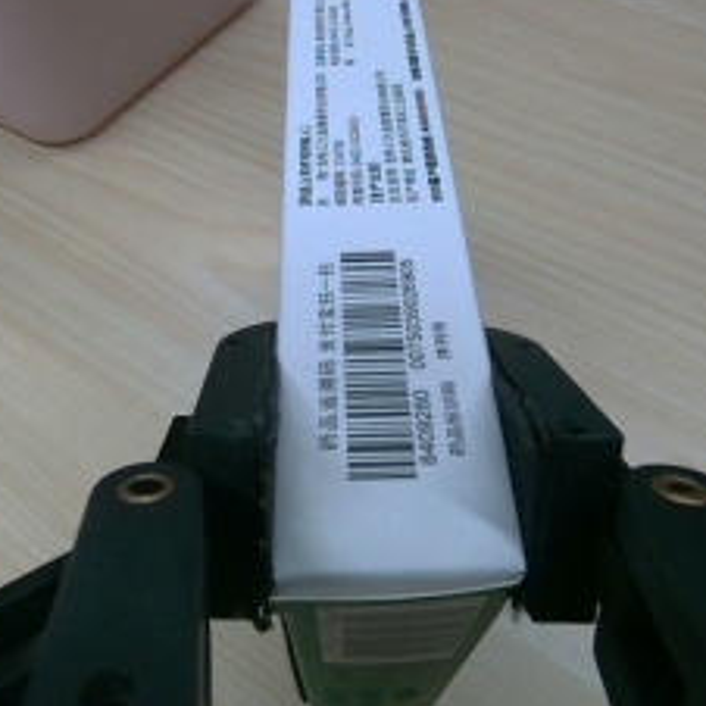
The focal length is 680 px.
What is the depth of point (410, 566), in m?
0.076
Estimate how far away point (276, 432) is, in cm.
8.7
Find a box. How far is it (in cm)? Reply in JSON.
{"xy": [395, 532], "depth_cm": 7.9}
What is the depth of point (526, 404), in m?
0.080
